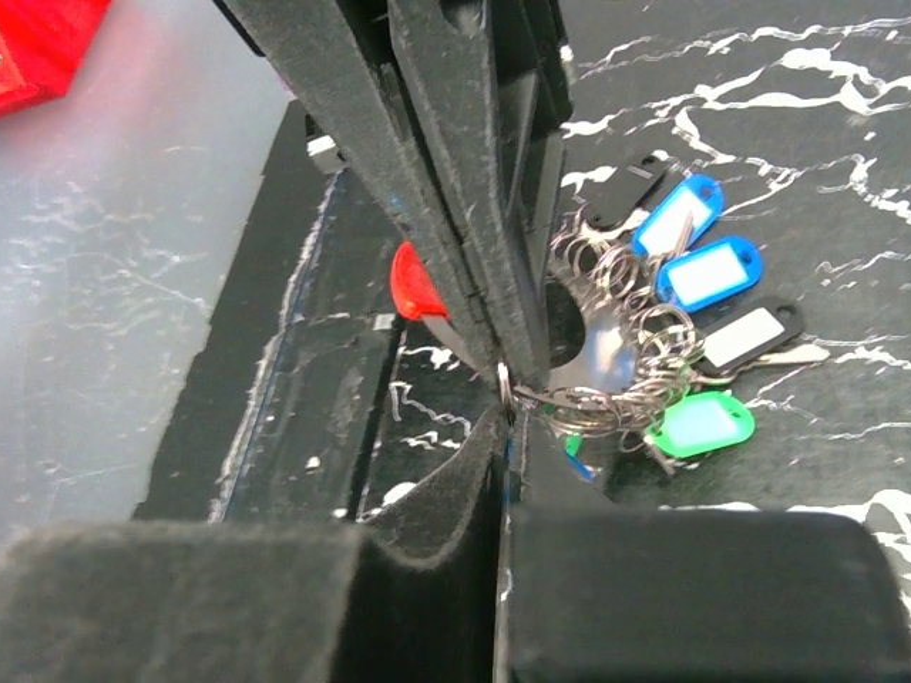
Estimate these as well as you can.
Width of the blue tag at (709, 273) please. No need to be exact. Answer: approx. 22 millimeters
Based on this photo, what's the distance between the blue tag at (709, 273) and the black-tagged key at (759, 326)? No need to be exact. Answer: approx. 28 millimeters
